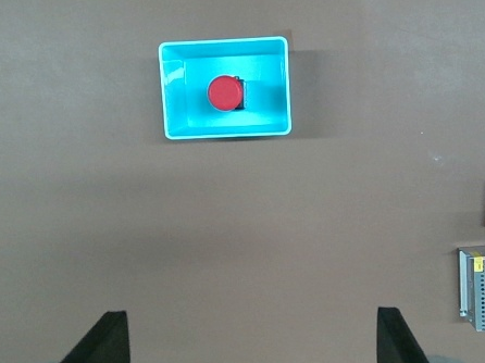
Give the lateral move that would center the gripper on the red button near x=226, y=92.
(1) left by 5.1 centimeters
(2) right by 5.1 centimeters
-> 1
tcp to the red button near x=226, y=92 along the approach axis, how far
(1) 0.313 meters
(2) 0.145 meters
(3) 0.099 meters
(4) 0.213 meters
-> 1
